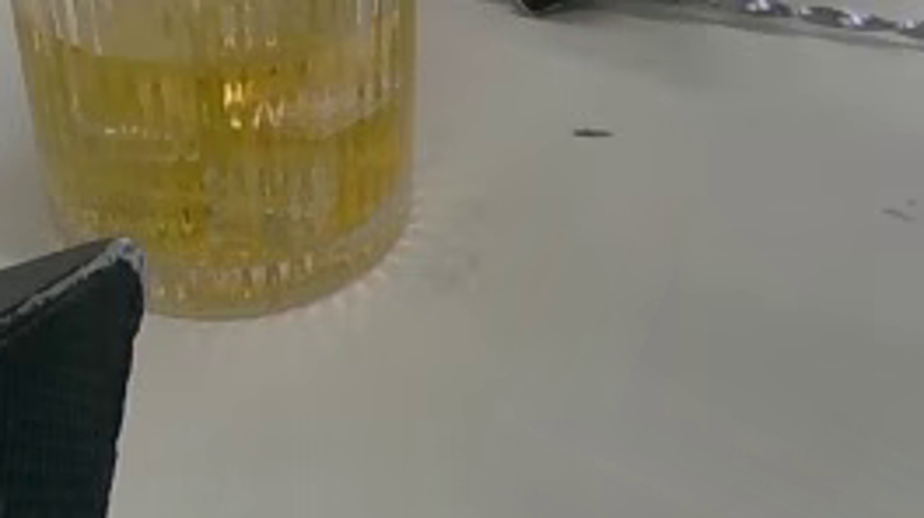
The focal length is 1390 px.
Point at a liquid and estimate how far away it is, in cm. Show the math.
Location: (222, 120)
Edges: (33, 105), (411, 105)
Apparent size = 411 - 33 = 378 px
Actual size ≈ 6.4 cm
Distance = focal length × actual size / apparent size = 1390 × 6.4 / 378 = 23.5 cm
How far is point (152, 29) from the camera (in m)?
0.216
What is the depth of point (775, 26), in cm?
32.4
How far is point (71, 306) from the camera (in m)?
0.087
